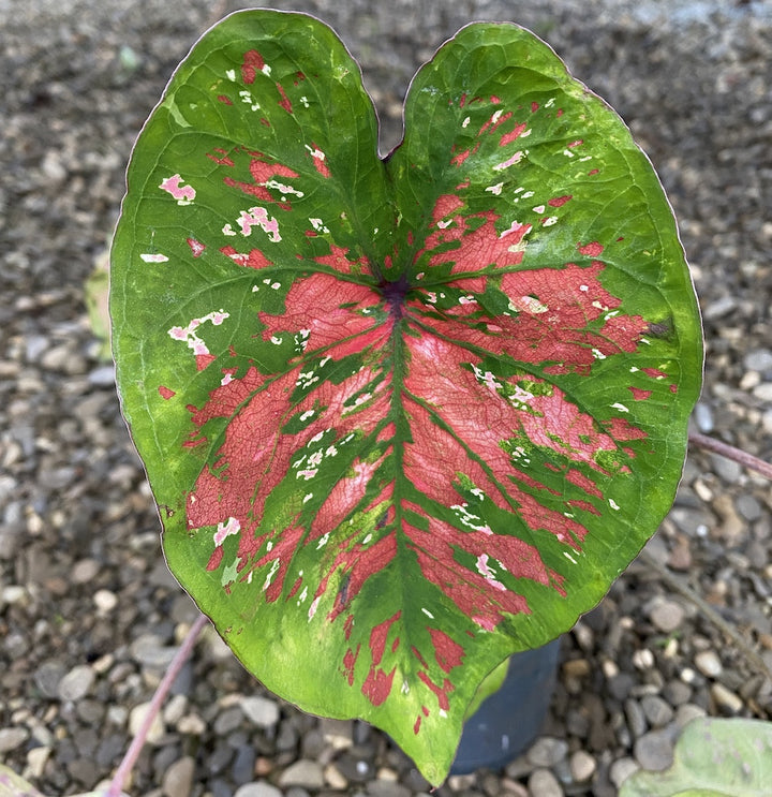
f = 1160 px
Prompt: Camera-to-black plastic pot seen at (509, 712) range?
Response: approximately 52.9 centimetres

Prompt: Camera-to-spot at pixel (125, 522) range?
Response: approximately 68.5 centimetres

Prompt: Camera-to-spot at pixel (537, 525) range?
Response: approximately 39.2 centimetres

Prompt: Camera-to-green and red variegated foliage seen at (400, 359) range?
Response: approximately 39.0 centimetres

